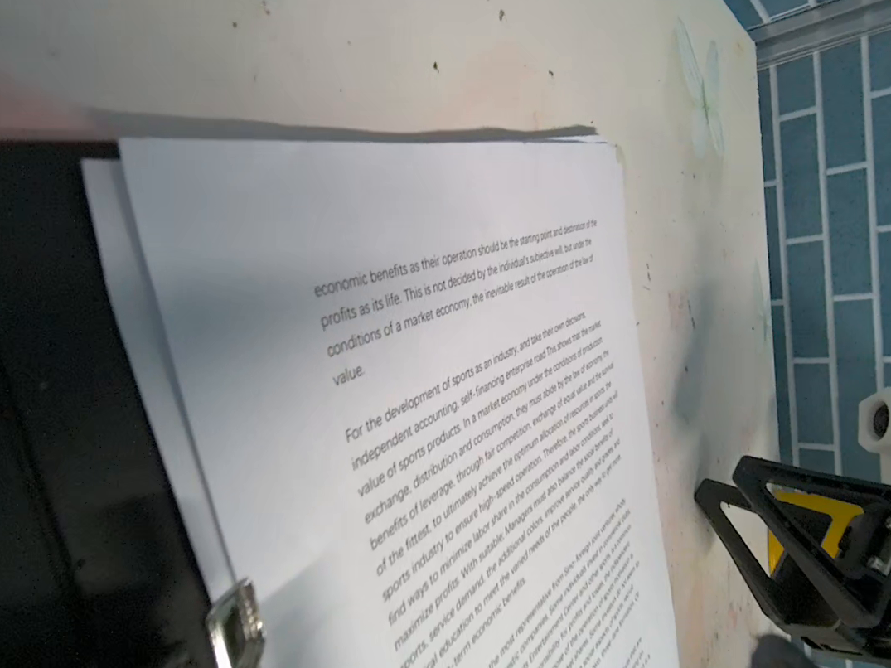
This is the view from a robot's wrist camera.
Tell me the sideways distance I'd have to cover to line up with the files at (428,314).
Answer: Left by 1.0 cm
Is the metal spine clip at (239,625) on the left or right of the gripper as seen in the photo?
Answer: Left
How should the TCP move vertically in its camera image, up or down, to point straight at the files at (428,314)?
Answer: Up
How far forward until the jaws are level with the files at (428,314)?
Answer: Around 8.1 cm
What's the depth of the metal spine clip at (239,625) in this frame?
Answer: Around 10.8 cm
